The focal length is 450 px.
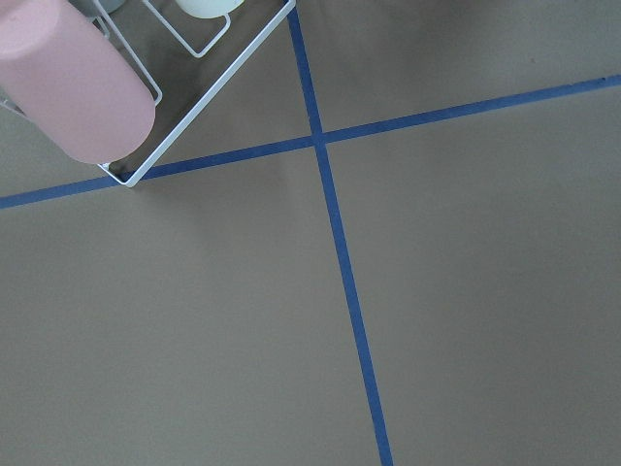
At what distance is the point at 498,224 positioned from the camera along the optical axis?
1.302 feet

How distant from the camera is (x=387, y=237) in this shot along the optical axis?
0.395 m

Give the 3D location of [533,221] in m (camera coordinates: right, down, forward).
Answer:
(0.196, -0.012, 0.397)

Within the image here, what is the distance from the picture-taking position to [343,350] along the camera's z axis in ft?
1.273

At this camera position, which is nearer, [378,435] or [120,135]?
[120,135]

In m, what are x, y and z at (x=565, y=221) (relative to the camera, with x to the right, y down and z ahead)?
(0.224, -0.012, 0.398)

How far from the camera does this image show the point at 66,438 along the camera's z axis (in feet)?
1.248

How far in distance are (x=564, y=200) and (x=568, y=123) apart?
70mm

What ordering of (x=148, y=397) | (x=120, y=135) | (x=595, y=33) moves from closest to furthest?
(x=120, y=135) → (x=148, y=397) → (x=595, y=33)

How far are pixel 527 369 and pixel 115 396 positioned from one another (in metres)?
0.353

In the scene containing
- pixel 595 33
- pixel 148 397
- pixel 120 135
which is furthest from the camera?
pixel 595 33

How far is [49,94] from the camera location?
26.1 cm

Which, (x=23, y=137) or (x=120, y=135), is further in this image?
(x=23, y=137)

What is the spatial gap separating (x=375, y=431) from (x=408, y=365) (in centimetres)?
6.2

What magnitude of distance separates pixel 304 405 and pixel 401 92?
286mm

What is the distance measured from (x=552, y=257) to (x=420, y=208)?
123 mm

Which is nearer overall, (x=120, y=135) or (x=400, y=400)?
(x=120, y=135)

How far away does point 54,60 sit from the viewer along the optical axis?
250 mm

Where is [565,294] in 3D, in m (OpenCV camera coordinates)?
(0.222, 0.051, 0.393)

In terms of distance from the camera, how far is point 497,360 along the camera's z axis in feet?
1.276

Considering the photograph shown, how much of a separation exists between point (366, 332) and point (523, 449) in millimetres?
167

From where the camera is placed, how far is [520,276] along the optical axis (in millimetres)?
394

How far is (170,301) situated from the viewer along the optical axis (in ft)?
1.277
